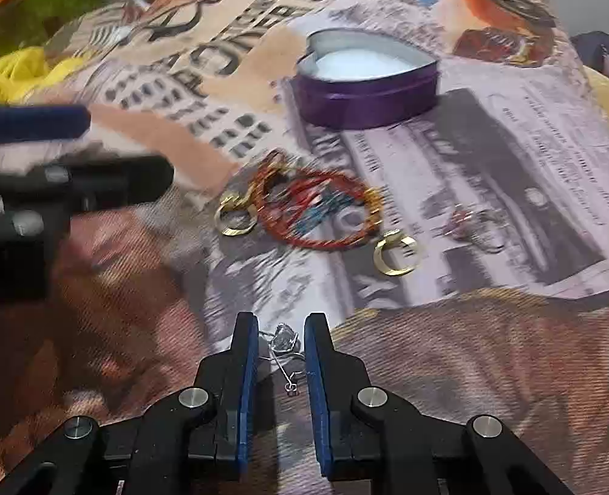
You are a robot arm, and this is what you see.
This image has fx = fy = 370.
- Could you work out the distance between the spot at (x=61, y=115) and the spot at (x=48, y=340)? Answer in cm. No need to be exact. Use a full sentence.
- The actual distance between the spot at (x=61, y=115) and the spot at (x=48, y=340) is close to 10 centimeters.
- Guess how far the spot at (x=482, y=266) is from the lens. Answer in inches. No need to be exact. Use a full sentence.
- From the lens, the spot at (x=482, y=266) is about 6 inches away.
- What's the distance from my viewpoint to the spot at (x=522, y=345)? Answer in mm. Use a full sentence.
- Seen from the camera, the spot at (x=522, y=345) lies at a depth of 123 millimeters.
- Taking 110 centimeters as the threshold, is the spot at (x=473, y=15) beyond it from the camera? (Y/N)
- N
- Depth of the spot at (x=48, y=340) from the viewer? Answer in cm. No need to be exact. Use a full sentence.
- From where the picture was taken, the spot at (x=48, y=340) is about 11 centimeters away.
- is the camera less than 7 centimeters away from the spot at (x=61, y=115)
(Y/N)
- N
